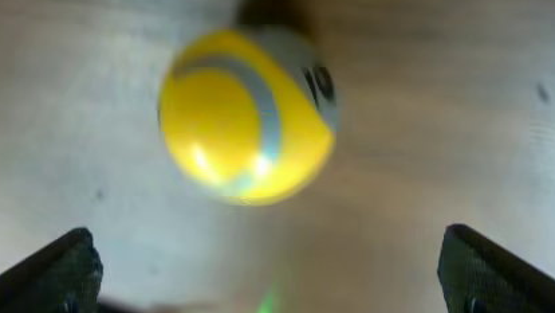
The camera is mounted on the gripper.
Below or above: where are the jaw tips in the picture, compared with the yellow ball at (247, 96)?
below

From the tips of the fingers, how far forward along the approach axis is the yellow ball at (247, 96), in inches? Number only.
1.4

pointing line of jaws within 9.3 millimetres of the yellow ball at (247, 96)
no

